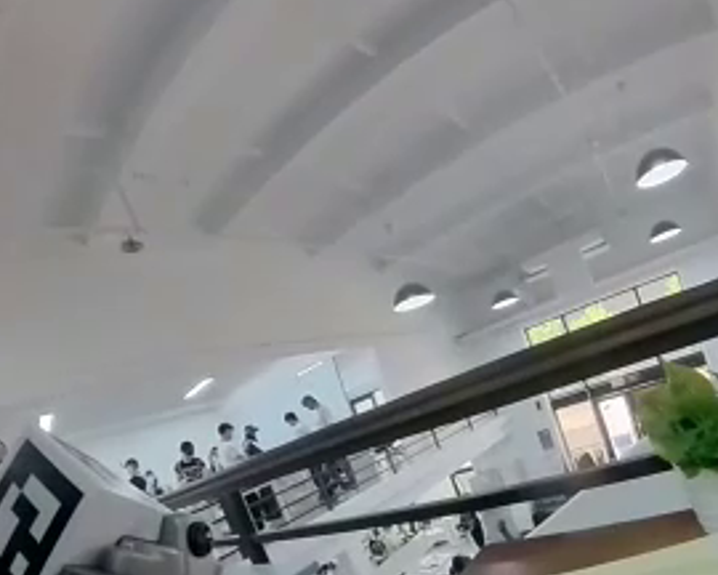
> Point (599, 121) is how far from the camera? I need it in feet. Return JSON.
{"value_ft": 13.0}
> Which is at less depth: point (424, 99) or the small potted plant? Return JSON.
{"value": "small potted plant"}
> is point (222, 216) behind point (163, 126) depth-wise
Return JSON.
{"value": true}
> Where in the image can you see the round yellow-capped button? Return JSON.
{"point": null}
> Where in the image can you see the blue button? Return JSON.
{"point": null}
